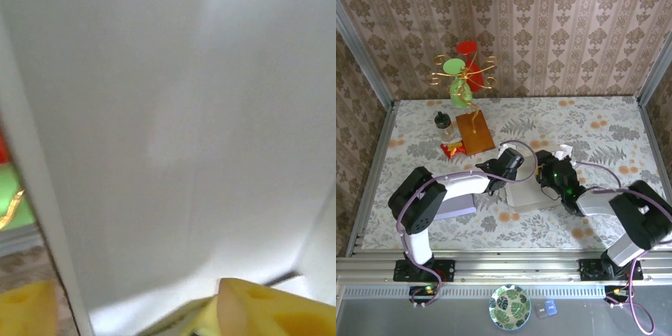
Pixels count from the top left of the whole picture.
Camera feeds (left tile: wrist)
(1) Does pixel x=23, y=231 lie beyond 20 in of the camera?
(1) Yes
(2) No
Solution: 1
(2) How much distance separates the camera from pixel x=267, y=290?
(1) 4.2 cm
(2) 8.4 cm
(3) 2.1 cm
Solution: 2
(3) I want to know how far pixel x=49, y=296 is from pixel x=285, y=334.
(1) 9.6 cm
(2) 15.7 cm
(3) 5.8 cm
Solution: 3
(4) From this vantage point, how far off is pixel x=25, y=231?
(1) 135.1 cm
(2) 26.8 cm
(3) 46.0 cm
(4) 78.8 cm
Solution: 4
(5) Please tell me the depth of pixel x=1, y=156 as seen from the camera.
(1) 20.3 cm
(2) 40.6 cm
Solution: 2
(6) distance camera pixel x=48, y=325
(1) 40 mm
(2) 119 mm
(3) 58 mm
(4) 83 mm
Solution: 4
